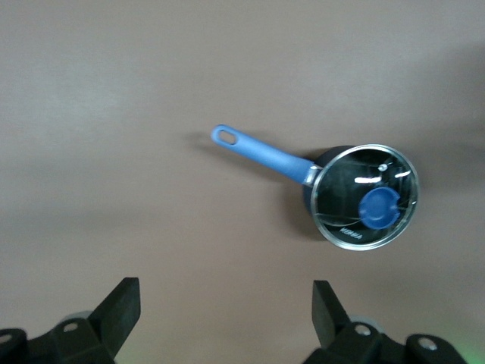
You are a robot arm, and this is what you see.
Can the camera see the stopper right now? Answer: no
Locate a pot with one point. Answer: [364, 196]
